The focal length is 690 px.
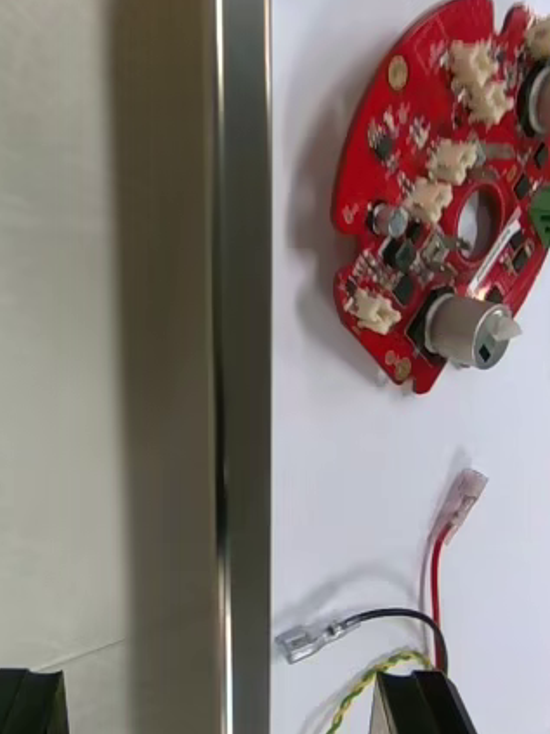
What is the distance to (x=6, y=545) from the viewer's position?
137mm

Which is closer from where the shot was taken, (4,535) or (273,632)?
(4,535)

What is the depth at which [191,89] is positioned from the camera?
0.140 metres

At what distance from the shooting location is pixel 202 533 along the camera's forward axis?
16.5 centimetres

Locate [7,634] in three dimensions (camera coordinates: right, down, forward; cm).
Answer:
(-5.7, 5.7, 14.1)

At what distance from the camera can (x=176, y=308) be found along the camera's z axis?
14.8 centimetres

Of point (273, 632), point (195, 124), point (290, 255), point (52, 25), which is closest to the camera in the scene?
point (52, 25)

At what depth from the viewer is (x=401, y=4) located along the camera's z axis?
0.544 feet

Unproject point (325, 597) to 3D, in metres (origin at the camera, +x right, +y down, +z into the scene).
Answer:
(0.014, 0.064, 0.193)

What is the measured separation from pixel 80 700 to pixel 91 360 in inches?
3.16

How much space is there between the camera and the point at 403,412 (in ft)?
0.640

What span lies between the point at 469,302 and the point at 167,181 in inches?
3.01

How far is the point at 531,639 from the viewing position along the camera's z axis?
10.19 inches

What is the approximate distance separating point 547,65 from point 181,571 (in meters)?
0.153

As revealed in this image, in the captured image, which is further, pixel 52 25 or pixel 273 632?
pixel 273 632

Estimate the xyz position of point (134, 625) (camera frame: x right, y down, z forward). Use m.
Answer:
(-0.033, 0.061, 0.159)

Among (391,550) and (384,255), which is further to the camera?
(391,550)

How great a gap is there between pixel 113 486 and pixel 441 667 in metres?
0.140

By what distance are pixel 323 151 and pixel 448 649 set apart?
0.166 meters

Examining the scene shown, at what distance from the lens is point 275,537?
0.581 feet

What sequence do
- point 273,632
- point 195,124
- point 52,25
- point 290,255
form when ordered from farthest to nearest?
point 273,632 > point 290,255 > point 195,124 > point 52,25

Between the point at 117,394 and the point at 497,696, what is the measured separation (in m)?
0.193

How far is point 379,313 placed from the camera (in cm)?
16.3
